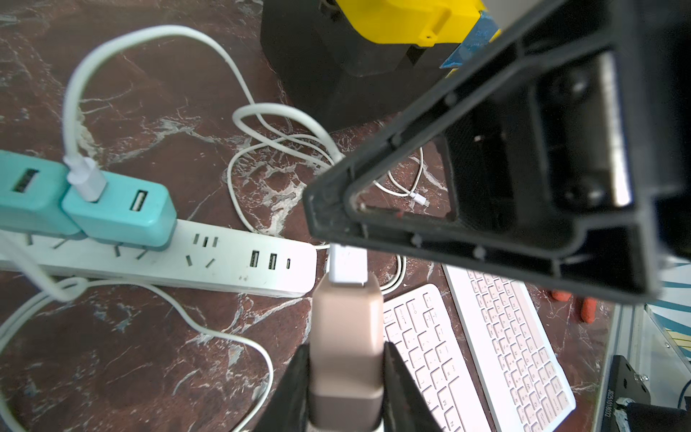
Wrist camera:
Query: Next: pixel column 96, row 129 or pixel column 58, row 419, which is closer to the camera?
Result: Pixel column 58, row 419
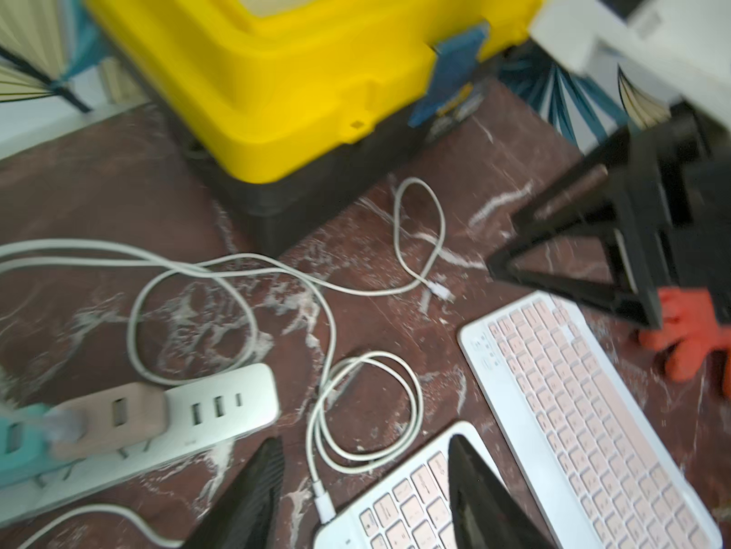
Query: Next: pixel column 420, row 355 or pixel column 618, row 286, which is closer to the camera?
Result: Pixel column 618, row 286
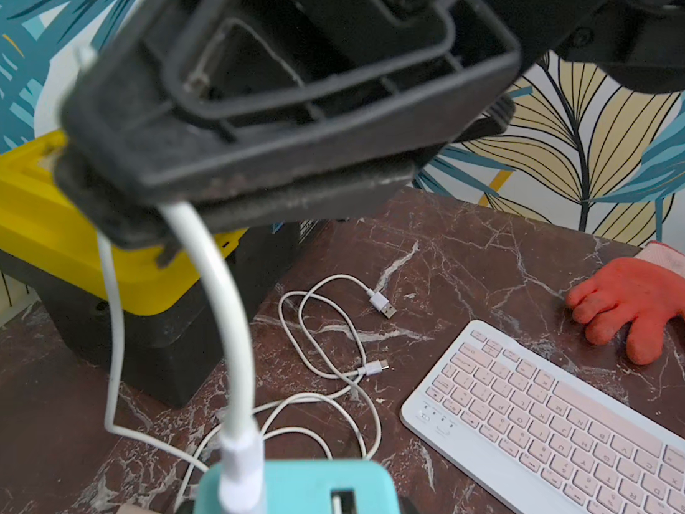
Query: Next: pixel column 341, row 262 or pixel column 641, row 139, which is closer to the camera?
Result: Pixel column 341, row 262
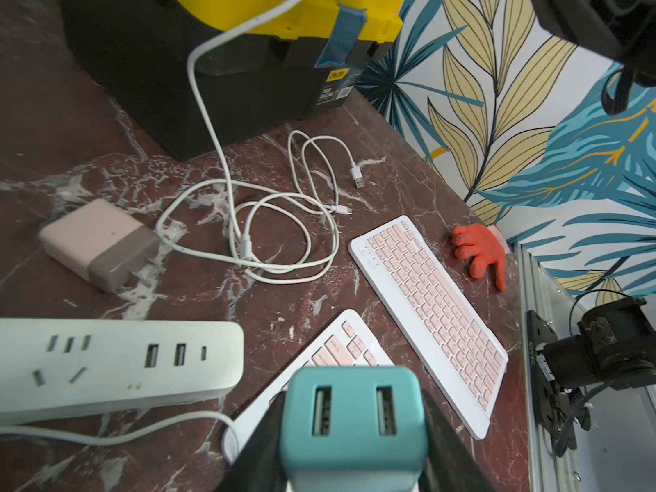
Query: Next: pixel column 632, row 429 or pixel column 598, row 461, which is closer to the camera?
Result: Pixel column 598, row 461
